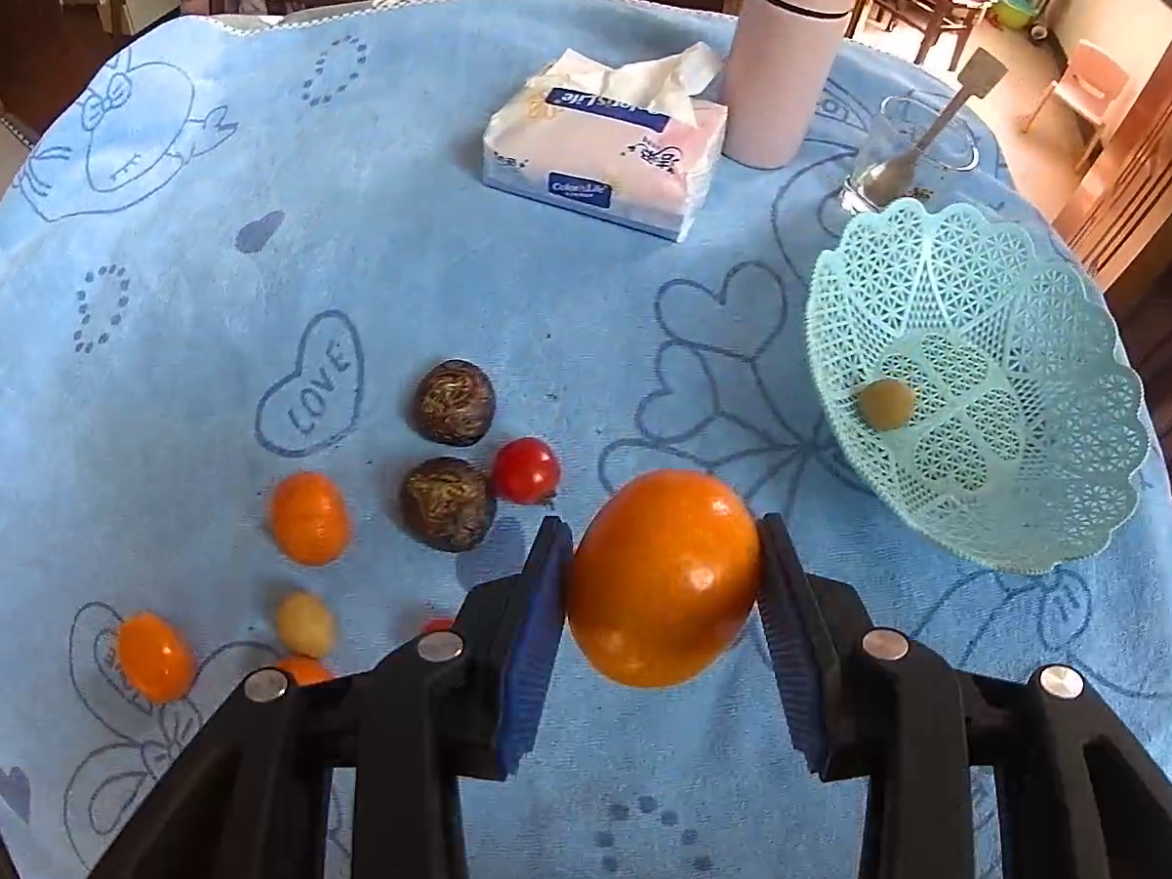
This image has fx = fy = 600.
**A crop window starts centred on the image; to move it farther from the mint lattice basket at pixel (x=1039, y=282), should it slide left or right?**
left

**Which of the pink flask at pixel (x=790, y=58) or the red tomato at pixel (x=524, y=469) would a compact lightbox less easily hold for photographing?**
the pink flask

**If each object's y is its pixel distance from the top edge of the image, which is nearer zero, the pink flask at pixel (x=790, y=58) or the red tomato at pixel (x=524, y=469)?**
the pink flask

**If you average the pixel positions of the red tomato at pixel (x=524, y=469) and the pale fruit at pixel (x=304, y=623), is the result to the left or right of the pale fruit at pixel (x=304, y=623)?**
right

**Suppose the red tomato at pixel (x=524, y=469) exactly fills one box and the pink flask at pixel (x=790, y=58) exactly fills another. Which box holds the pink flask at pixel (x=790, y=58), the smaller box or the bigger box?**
the bigger box

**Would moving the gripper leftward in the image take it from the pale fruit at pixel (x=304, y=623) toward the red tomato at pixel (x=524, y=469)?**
no

